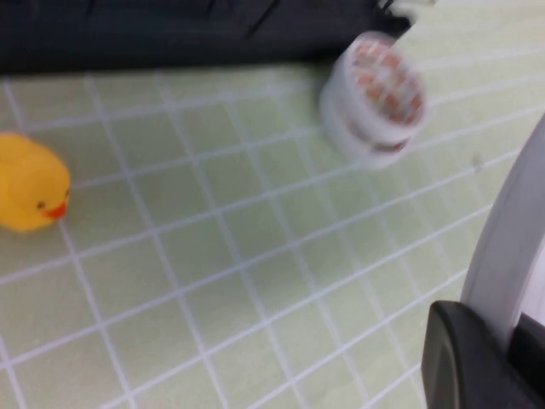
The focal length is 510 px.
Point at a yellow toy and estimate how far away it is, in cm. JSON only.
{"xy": [35, 178], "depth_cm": 25.7}
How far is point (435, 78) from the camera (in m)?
0.560
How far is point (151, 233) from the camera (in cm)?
31.6
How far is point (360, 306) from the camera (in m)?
0.381
